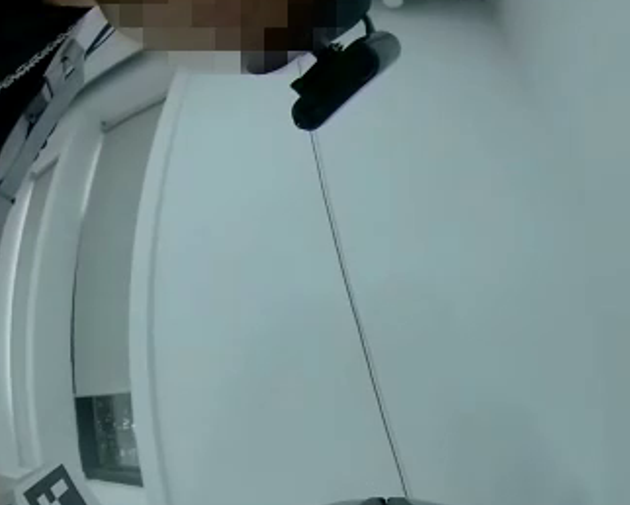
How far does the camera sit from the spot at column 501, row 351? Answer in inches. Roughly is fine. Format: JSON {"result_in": 25}
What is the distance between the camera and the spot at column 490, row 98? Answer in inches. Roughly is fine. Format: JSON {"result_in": 37}
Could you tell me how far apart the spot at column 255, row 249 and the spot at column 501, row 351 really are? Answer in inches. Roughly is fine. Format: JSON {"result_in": 31}
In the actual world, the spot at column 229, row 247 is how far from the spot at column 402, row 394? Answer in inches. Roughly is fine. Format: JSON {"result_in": 27}
